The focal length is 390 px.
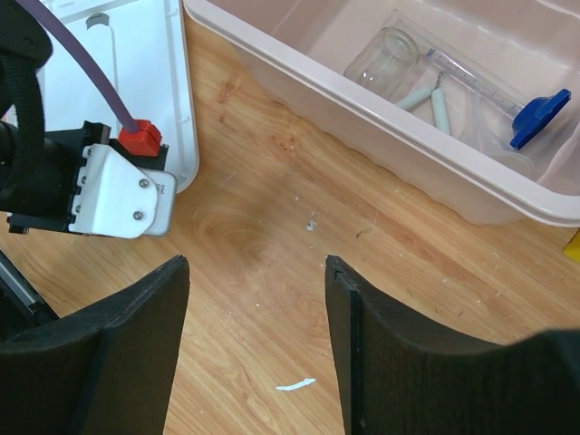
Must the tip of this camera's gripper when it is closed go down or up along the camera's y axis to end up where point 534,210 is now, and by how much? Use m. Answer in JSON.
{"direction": "up", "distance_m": 0.022}

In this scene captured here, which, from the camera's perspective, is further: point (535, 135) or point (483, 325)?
point (535, 135)

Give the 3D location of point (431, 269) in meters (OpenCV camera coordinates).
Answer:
(0.117, 0.043, 0.328)

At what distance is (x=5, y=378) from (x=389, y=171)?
1.103 ft

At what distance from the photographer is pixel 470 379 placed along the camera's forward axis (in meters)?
0.046

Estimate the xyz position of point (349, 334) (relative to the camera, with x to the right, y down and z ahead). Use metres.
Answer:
(0.015, 0.030, 0.099)

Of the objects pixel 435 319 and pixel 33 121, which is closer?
pixel 33 121

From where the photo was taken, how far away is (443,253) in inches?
12.99

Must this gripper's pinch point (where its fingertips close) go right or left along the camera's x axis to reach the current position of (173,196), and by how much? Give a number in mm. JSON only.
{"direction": "left", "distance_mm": 60}

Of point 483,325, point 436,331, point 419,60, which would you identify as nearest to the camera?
point 436,331

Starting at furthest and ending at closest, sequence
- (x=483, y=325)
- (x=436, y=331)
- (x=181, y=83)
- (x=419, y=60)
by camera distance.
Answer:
1. (x=181, y=83)
2. (x=419, y=60)
3. (x=483, y=325)
4. (x=436, y=331)

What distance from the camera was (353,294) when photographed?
0.103 metres

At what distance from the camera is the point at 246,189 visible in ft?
1.220

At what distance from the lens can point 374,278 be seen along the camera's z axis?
33.4 cm

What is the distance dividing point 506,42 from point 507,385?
403 millimetres

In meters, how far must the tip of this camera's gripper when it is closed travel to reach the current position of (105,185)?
0.129

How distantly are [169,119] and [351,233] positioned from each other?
0.220 meters

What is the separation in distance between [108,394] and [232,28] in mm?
227

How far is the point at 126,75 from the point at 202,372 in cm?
32.3

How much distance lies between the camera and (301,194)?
361 millimetres

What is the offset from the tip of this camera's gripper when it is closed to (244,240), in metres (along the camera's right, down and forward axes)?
(-0.030, 0.003, 0.212)

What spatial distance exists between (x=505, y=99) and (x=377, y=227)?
158mm

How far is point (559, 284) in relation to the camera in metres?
0.311

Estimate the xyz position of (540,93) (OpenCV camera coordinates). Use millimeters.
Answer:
(216, -107, 344)

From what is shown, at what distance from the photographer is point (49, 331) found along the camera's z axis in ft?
0.249

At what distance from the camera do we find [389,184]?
0.351 meters
